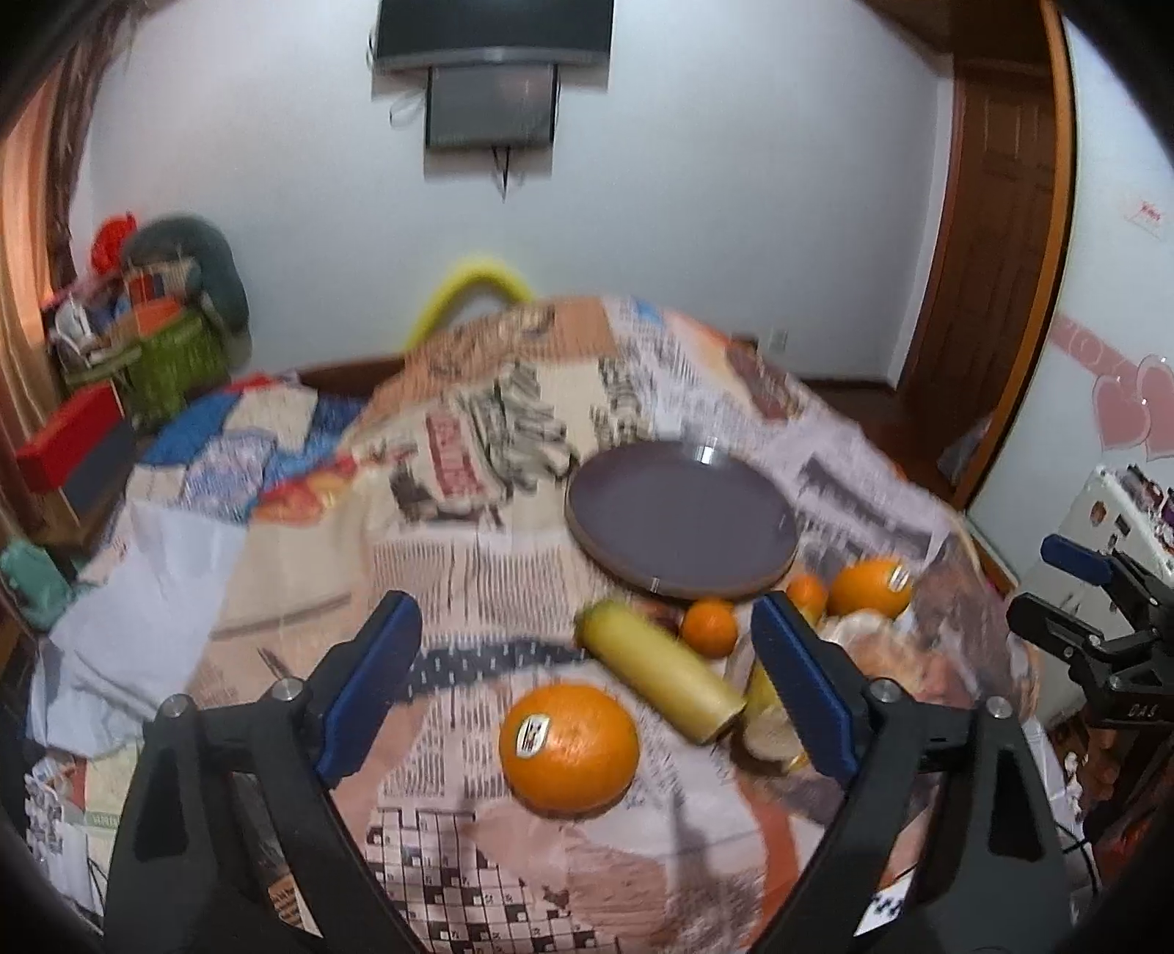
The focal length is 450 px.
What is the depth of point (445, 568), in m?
0.298
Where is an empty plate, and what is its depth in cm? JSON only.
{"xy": [682, 529], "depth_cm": 36.2}
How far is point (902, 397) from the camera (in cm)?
199.3
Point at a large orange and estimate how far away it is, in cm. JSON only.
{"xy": [569, 749], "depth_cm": 16.5}
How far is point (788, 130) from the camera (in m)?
1.233
